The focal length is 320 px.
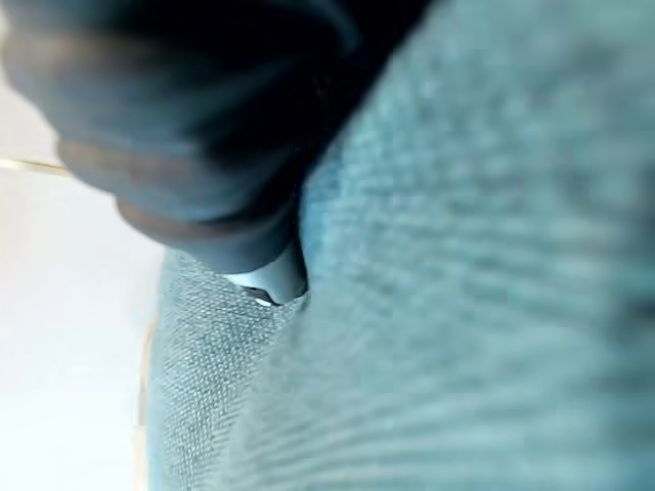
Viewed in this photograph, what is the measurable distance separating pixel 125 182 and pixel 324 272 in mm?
46

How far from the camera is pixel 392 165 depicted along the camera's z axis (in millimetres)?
61

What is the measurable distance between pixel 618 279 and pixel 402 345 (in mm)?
30

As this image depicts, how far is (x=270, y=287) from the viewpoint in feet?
0.306

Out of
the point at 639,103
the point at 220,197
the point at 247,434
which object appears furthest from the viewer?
the point at 247,434

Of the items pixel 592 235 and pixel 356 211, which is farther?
pixel 356 211

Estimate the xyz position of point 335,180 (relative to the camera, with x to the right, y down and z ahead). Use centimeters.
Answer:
(0.5, -1.9, 7.6)

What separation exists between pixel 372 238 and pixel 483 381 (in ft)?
0.103

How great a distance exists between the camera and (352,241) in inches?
2.78

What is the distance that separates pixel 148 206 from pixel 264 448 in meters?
0.067

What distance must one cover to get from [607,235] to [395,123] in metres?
0.037

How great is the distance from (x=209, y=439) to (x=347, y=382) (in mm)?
78

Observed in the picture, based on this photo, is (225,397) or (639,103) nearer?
(639,103)

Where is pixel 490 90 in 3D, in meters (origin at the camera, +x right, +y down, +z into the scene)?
(0.026, -0.025, 0.047)

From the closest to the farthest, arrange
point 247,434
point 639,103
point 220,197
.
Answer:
point 639,103
point 220,197
point 247,434

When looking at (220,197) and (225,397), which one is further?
(225,397)

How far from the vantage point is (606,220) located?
0.040 meters

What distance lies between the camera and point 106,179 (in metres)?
0.063

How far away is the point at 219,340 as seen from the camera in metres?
0.116

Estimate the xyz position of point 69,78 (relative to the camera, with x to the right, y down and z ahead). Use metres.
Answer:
(-0.036, -0.027, 0.047)

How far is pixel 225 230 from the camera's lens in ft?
0.236

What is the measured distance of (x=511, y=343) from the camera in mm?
45

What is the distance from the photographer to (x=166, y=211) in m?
0.067
